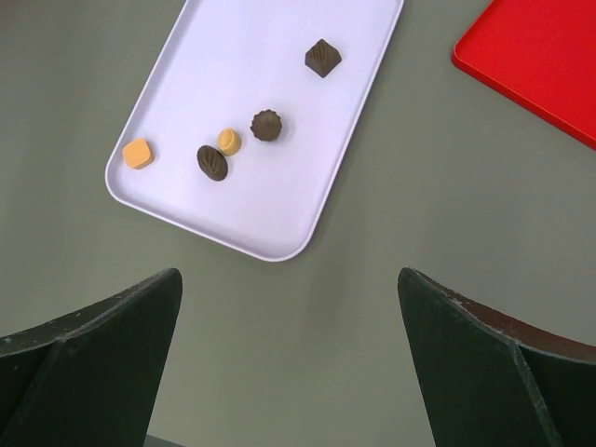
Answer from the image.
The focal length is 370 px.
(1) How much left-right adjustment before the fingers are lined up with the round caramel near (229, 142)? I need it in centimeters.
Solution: 6.0 cm to the left
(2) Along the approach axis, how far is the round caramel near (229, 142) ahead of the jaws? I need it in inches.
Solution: 8.0 in
